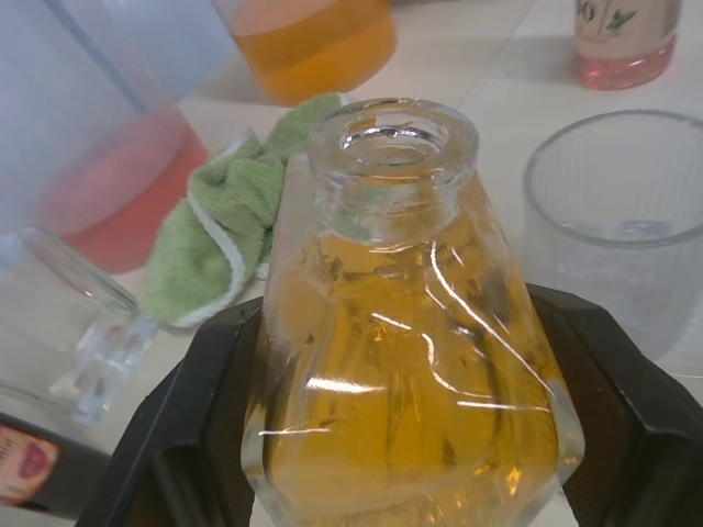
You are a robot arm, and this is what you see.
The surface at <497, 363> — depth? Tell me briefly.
Around 6.8 cm.
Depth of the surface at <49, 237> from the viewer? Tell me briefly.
About 26.8 cm.
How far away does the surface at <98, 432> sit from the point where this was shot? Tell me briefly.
Roughly 29.4 cm from the viewpoint.
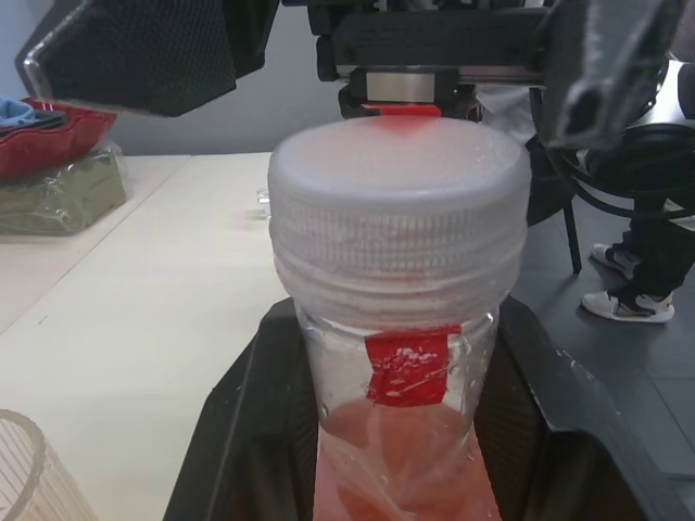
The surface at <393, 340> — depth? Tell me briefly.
Around 5.8 cm.
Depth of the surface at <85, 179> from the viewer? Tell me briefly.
About 46.1 cm.
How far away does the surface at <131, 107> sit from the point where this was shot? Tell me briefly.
Roughly 7.1 cm from the viewpoint.
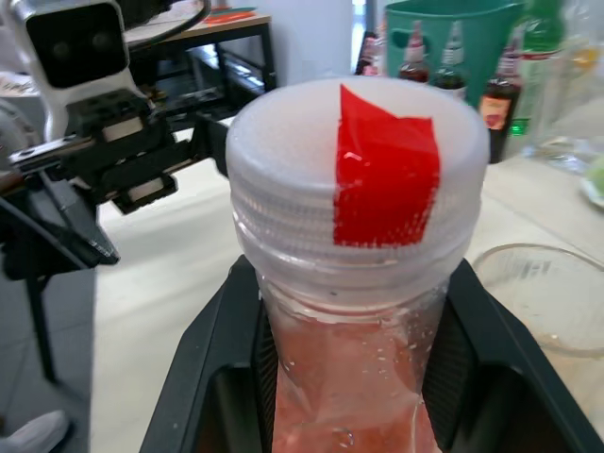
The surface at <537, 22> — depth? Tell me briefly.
Around 42.1 cm.
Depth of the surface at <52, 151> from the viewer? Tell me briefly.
About 16.7 cm.
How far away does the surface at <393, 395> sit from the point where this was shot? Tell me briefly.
Roughly 7.3 cm from the viewpoint.
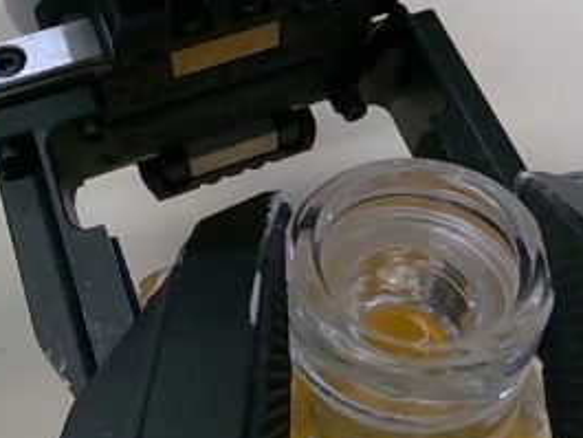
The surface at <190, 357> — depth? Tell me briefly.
Around 6.9 cm.
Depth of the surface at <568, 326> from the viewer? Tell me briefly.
About 8.0 cm.
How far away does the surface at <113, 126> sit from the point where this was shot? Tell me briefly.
Roughly 14.9 cm from the viewpoint.
